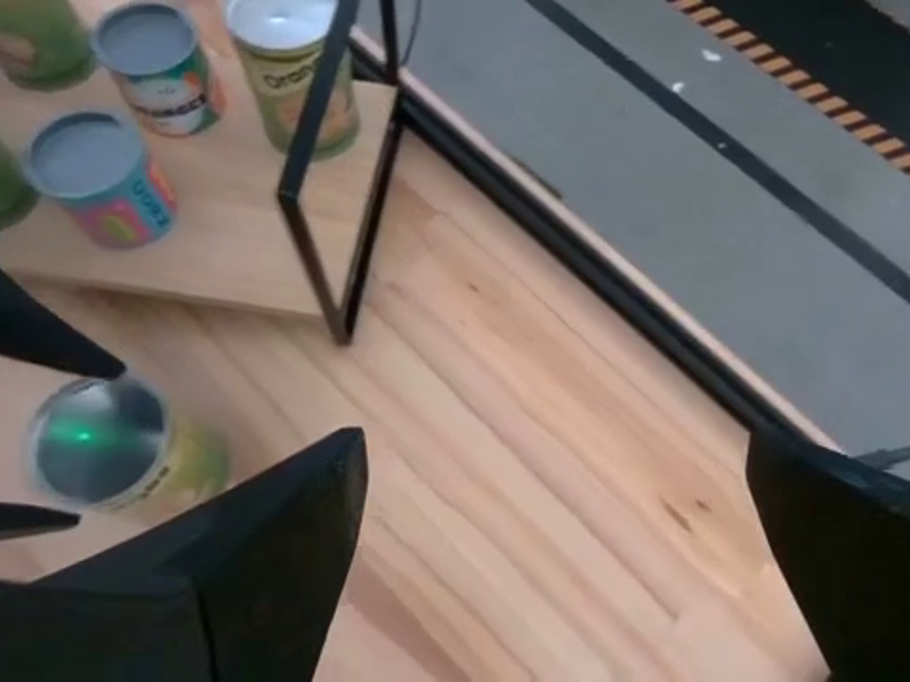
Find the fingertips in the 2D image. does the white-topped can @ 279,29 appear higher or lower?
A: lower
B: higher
B
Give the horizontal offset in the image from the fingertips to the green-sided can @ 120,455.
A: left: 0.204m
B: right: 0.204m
A
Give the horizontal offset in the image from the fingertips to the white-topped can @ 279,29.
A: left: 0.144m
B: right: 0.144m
A
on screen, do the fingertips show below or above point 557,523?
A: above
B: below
A
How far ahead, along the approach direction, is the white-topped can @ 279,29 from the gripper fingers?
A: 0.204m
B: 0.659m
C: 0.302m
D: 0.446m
C
